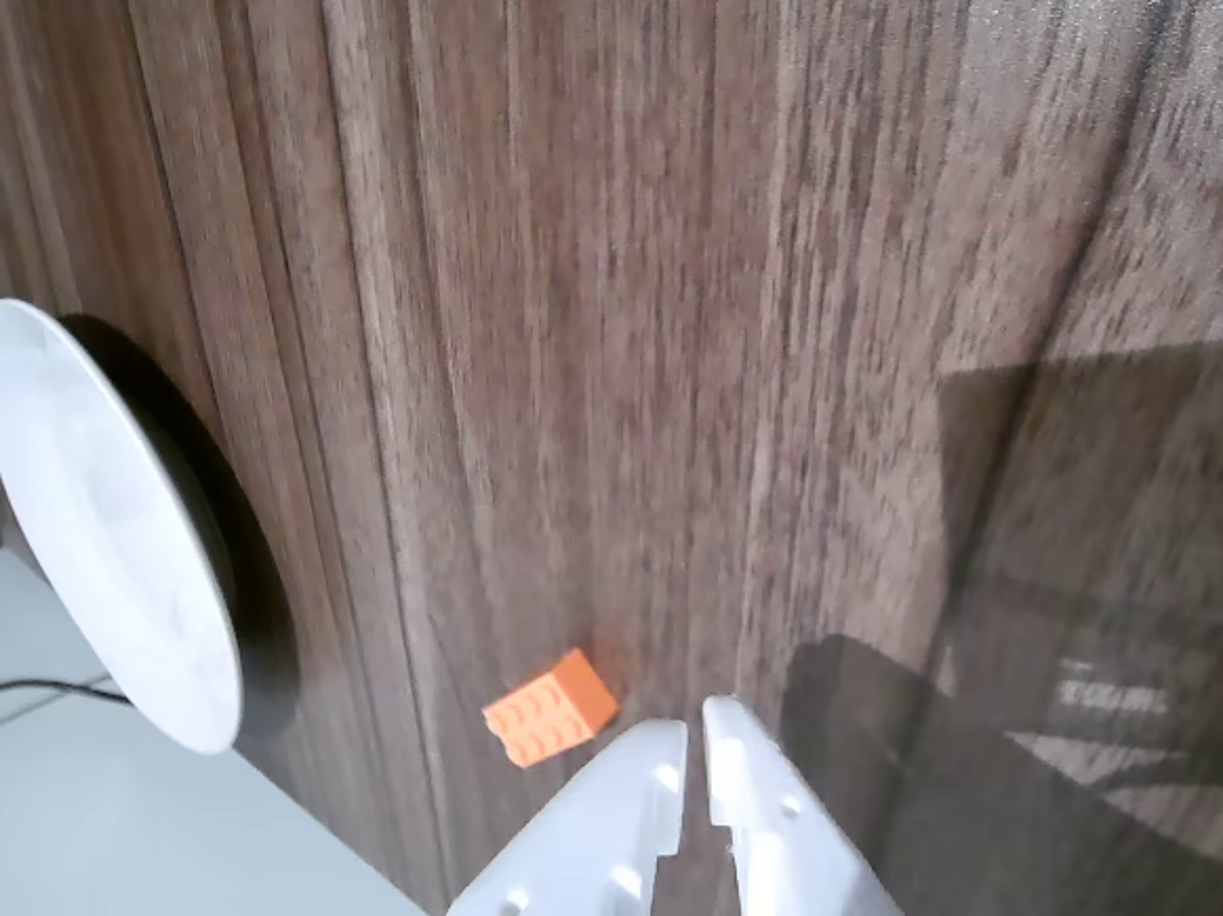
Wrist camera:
The real width of the block @ column 550, row 706 is roughly 1.9 centimetres.
The image puts the block @ column 550, row 706 at a depth of 17.4 centimetres.
